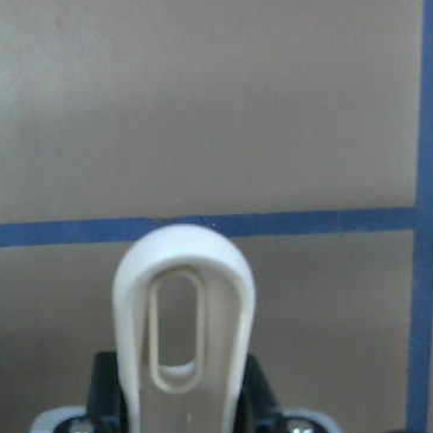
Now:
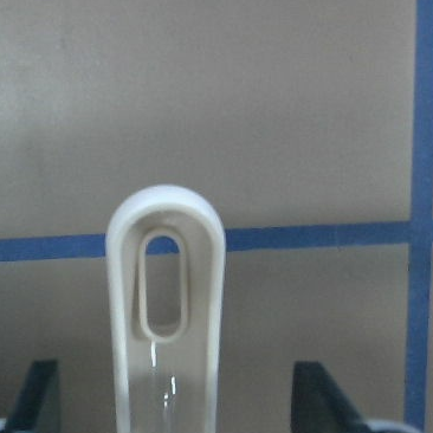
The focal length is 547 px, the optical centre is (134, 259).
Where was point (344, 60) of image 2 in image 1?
[349, 40]
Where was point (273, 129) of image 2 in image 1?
[275, 112]
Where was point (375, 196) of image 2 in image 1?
[379, 182]
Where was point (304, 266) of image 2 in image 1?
[305, 253]
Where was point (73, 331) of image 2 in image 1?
[70, 318]
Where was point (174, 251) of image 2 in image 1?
moved
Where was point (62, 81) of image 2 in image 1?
[58, 62]
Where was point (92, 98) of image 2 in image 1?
[89, 80]
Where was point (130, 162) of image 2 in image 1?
[128, 146]
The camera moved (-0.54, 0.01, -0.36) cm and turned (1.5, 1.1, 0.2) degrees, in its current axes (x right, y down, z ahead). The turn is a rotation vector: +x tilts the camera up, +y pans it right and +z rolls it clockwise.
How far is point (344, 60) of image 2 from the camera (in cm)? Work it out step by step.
Match in image 1: (349, 40)
Lens distortion: small
Without the rotation = (349, 40) rotated by (-1.5, -1.1, -0.2) degrees = (334, 57)
Shift in x = 334 - 344 = -10 px
Pixels from centre = 334 - 134 = 200 px
Depth = (focal length * move right - pixels from centre * move ahead) / shift = (547 * (-0.54) - 200 * (-0.36)) / (-10) = (-295.38 - (-72)) / (-10) = -223.38 / (-10) = 22.3 cm
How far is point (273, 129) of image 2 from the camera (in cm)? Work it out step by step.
Match in image 1: (275, 112)
Lens distortion: small
Without the rotation = (275, 112) rotated by (-1.5, -1.1, -0.2) degrees = (262, 127)
Shift in x = 262 - 273 = -11 px
Pixels from centre = 262 - 134 = 128 px
Depth = (focal length * move right - pixels from centre * move ahead) / shift = (547 * (-0.54) - 128 * (-0.36)) / (-11) = (-295.38 - (-46.08)) / (-11) = -249.3 / (-11) = 22.7 cm
